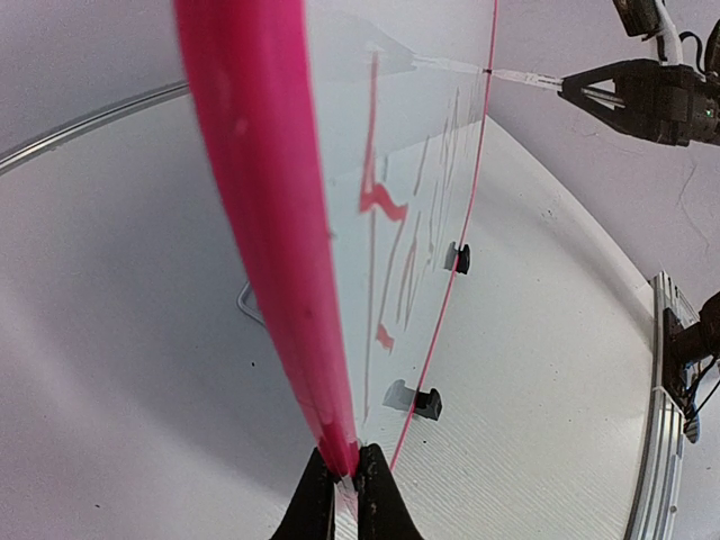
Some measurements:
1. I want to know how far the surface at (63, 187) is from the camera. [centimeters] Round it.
27 centimeters
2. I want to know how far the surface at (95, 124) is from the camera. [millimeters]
316 millimeters
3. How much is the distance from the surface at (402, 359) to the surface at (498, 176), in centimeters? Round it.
36 centimeters
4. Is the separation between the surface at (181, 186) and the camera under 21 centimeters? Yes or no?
no
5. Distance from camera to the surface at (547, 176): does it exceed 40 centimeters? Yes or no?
yes
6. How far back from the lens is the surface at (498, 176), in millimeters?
538 millimeters
